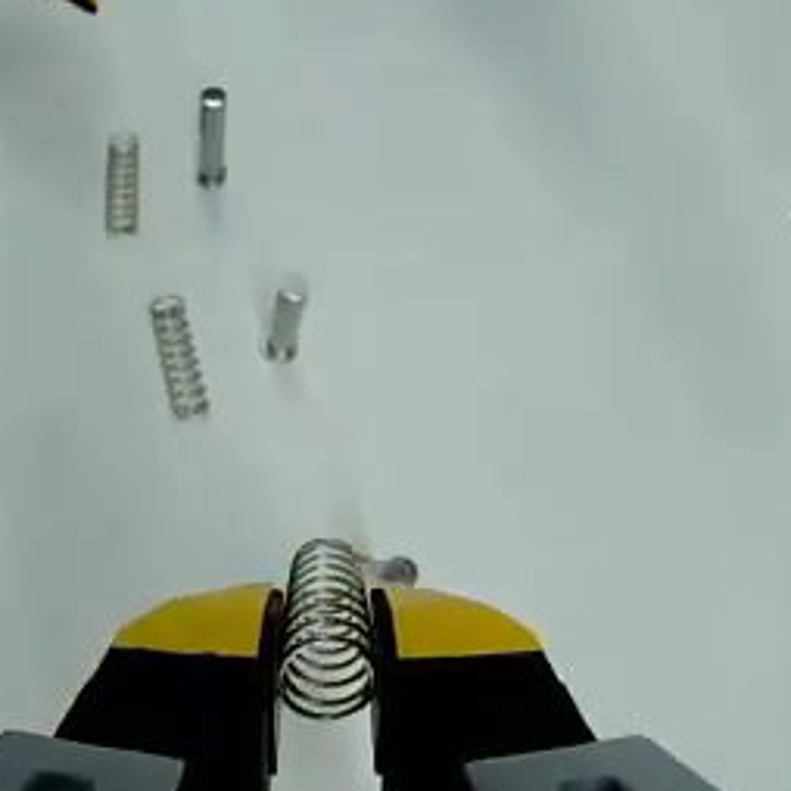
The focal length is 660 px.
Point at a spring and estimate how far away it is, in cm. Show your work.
Position in the image: (169, 312)
Edge pixels: (165, 296), (191, 415)
Size in pixels = sqrt((191 - 165)**2 + (415 - 296)**2) = 122 px
Real size ~ 5.4 cm
Distance from the camera = focal length * real size / size in pixels = 660 * 5.4 / 122 = 29.2 cm
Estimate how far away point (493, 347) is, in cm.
30.1
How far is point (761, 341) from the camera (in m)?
0.326
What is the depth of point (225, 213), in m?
0.317
